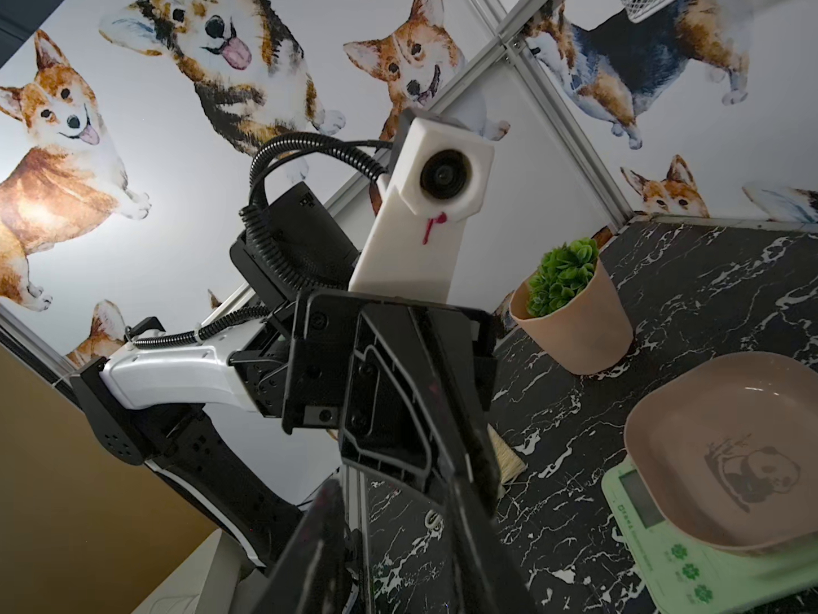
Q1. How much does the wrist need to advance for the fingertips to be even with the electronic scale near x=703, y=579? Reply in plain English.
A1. Counting only the direction the gripper points, the electronic scale near x=703, y=579 is ahead of the jaw tips by 0.100 m.

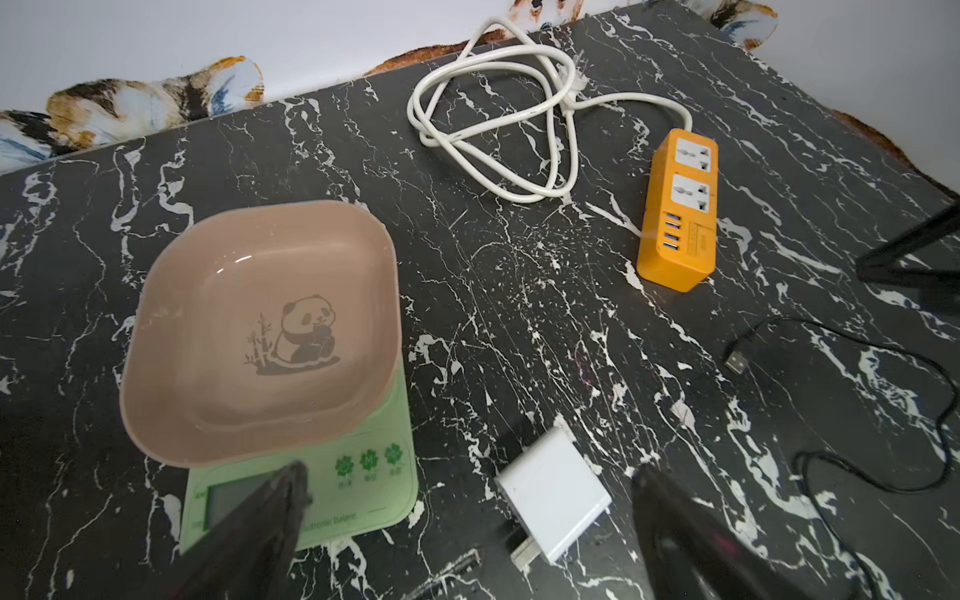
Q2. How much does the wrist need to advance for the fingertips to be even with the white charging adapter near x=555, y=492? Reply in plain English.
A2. Counting only the direction the gripper points, the white charging adapter near x=555, y=492 is ahead of the jaw tips by 0.066 m.

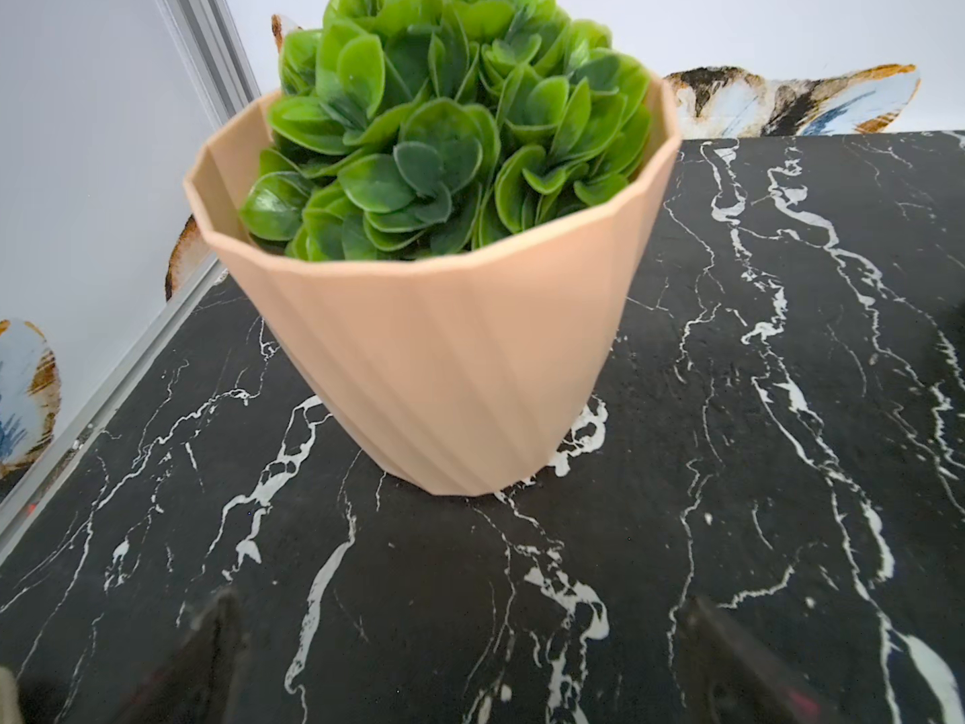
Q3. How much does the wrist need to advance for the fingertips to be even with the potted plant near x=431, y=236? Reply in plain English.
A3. Counting only the direction the gripper points, the potted plant near x=431, y=236 is ahead of the jaw tips by 0.062 m.

